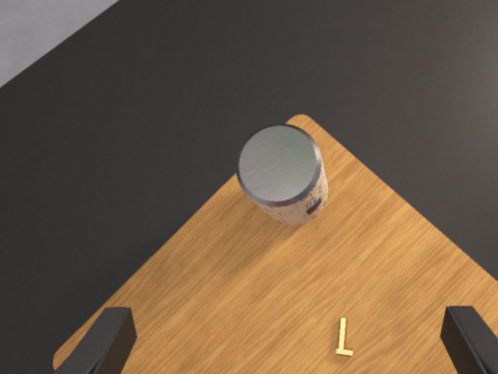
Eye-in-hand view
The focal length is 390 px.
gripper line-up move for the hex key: Right 6 cm, down 19 cm.
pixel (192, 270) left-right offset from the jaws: Left 10 cm.
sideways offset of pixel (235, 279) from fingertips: Left 5 cm.
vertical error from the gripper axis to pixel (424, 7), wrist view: Up 11 cm.
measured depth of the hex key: 39 cm.
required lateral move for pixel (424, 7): Right.
